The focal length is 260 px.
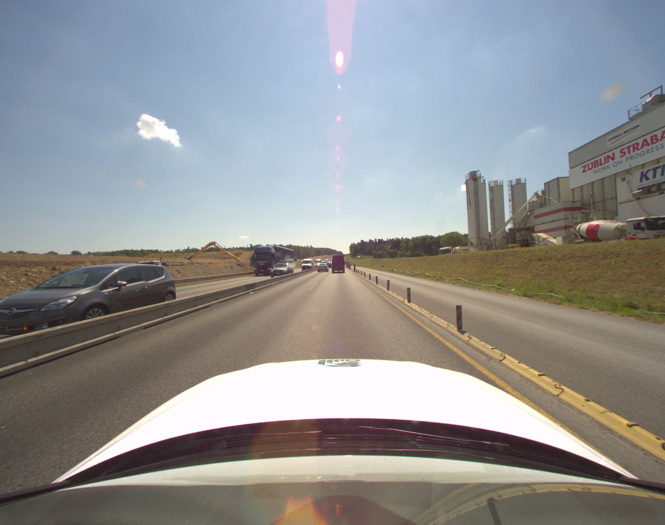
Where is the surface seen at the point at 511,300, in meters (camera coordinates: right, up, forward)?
(6.97, -1.45, 10.01)

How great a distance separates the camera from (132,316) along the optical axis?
6009 mm

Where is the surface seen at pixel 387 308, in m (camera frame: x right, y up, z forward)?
(1.79, -1.48, 8.42)

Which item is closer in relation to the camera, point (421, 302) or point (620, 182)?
point (421, 302)

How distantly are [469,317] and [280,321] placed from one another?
5.04 metres

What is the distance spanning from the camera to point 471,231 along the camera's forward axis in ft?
172

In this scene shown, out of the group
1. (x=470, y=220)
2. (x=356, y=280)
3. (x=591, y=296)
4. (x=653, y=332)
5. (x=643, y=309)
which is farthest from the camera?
(x=470, y=220)

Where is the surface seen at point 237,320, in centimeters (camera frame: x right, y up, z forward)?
(-256, -155, 704)

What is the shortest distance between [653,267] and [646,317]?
17.5ft

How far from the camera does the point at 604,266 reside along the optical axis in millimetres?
12115

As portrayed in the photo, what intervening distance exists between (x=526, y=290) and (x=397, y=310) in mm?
9924

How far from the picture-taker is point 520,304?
8.92 meters

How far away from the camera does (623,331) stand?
5.49m

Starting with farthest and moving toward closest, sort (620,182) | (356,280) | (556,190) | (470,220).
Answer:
(470,220) → (556,190) → (620,182) → (356,280)

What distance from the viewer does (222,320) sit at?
7058mm

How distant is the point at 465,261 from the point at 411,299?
19.1 m

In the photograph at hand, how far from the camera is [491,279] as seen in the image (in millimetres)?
19038

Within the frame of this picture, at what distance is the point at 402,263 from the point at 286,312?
4666 centimetres

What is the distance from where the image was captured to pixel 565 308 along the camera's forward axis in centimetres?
823

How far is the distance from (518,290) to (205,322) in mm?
15235

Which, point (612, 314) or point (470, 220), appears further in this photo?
point (470, 220)

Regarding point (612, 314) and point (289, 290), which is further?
point (289, 290)

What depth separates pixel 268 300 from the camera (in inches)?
423
